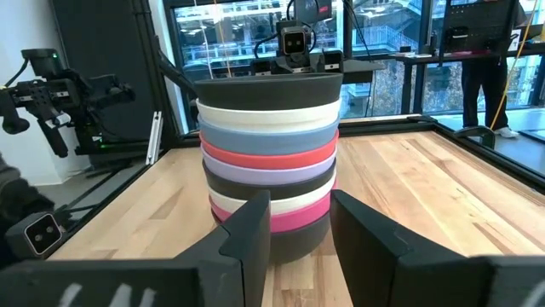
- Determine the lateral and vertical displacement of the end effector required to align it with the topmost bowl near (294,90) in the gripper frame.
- Right by 0.2 centimeters / up by 2.5 centimeters.
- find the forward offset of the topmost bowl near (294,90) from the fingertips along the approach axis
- 13.2 centimeters.
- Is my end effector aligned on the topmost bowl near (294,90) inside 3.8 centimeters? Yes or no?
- Yes.
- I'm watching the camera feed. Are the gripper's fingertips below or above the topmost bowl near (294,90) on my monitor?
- Below.
